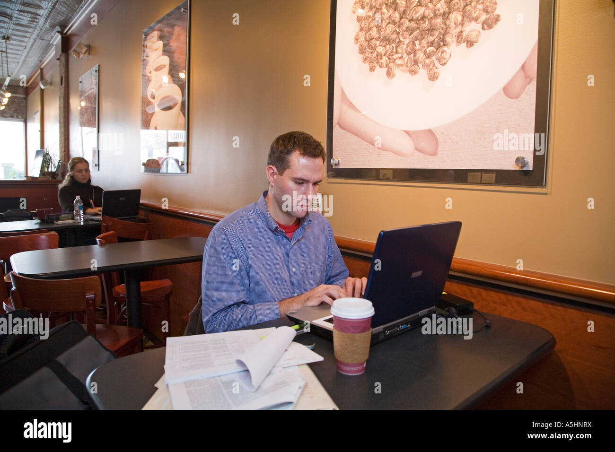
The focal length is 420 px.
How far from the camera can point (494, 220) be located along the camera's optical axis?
1.74m

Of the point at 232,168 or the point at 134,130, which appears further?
the point at 134,130

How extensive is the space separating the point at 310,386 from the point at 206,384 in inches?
9.3

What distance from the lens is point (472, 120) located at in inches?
69.8

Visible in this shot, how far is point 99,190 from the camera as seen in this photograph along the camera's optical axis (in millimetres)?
5508

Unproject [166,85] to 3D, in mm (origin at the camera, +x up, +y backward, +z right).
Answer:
(1430, -4316, -1435)

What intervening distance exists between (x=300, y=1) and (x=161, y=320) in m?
2.80

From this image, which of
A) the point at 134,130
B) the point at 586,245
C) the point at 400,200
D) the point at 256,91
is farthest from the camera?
the point at 134,130

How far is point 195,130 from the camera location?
3926mm

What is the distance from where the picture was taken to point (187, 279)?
392cm

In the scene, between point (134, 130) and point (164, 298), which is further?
point (134, 130)

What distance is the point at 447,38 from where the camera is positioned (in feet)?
6.02

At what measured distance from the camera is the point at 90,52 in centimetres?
663

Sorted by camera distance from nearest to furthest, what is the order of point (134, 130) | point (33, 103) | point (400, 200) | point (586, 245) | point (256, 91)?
1. point (586, 245)
2. point (400, 200)
3. point (256, 91)
4. point (134, 130)
5. point (33, 103)

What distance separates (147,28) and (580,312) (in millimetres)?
4899

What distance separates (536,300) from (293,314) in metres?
0.93

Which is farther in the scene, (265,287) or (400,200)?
(400,200)

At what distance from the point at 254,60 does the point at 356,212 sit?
1.54 m

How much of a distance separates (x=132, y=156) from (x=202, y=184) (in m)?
2.02

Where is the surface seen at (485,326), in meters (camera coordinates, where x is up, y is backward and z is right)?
(-0.35, -1.46, 0.61)

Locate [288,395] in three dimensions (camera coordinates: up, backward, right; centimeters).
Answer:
(-36, -90, -4)

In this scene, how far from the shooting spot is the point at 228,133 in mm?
3451

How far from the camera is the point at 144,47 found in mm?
4785
